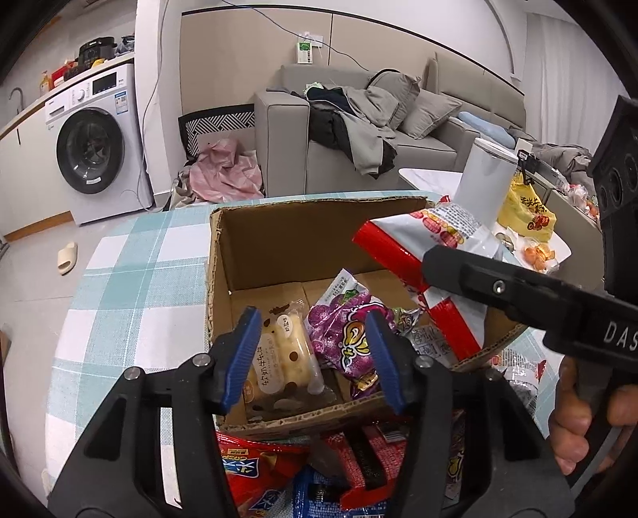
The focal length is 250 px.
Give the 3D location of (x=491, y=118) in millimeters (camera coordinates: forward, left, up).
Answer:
(2258, -2377, 1737)

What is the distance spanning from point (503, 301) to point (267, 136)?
1395 mm

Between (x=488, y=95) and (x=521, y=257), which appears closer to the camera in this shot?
(x=521, y=257)

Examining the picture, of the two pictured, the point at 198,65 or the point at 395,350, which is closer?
the point at 395,350

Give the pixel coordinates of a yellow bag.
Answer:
(526, 211)

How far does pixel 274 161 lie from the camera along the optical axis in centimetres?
137.7

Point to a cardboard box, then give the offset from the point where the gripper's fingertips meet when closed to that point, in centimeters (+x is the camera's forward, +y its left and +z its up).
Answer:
[303, 239], offset (14.5, 1.0, 4.6)

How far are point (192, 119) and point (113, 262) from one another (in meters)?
2.129

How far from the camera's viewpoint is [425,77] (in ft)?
6.800

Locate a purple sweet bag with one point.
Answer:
(347,339)

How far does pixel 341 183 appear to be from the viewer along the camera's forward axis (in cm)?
159.6

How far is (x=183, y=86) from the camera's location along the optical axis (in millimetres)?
1734

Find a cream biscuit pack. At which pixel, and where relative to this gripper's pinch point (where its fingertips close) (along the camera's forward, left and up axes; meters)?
(281,359), offset (0.063, 0.027, -0.059)

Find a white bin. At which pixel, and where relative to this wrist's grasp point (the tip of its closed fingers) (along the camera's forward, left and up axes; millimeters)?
(483,179), offset (509, -558, 263)

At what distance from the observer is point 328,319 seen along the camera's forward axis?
8.30 inches

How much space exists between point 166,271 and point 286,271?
204 millimetres

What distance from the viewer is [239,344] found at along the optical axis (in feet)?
0.282

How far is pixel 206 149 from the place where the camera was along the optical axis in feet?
6.824

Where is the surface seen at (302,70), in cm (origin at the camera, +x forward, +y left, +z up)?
(179.2, 10.0, 162.7)

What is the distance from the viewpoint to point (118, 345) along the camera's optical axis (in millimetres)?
231

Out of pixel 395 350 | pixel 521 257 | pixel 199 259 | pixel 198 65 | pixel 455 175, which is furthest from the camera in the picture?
pixel 198 65

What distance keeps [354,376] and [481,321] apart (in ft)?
0.343
